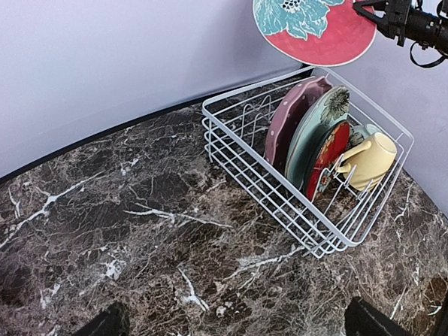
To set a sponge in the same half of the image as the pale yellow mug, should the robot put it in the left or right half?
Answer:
right
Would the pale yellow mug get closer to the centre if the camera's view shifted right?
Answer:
yes
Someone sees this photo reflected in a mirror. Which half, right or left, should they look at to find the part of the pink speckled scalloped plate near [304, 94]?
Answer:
left
